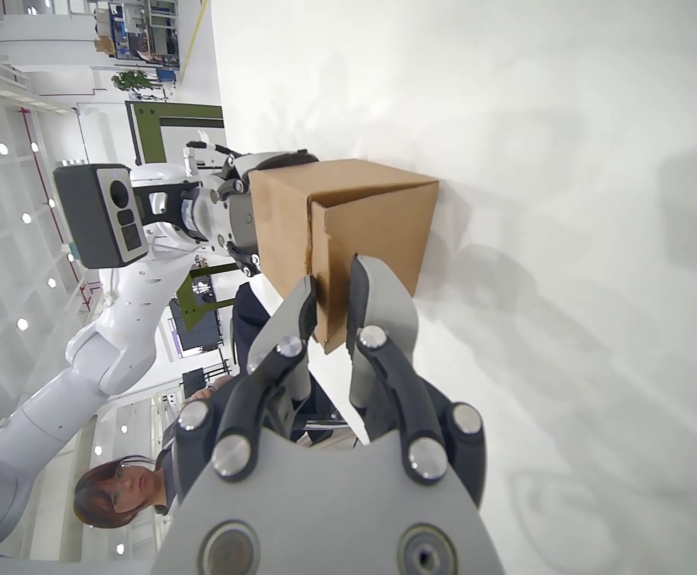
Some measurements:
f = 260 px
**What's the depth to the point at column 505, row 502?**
15.4cm.

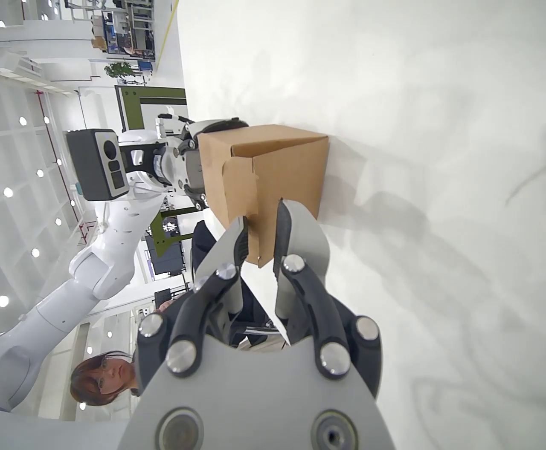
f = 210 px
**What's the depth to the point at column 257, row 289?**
39.4cm.

